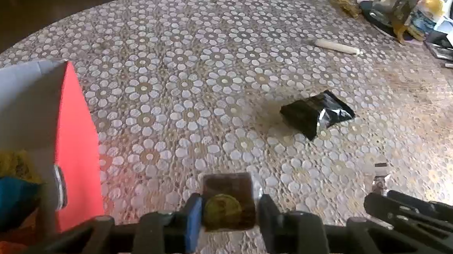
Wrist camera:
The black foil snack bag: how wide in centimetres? 4.2 cm
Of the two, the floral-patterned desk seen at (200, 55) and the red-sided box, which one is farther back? The floral-patterned desk
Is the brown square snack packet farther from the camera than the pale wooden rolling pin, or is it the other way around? The pale wooden rolling pin
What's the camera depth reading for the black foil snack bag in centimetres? 30.3 cm
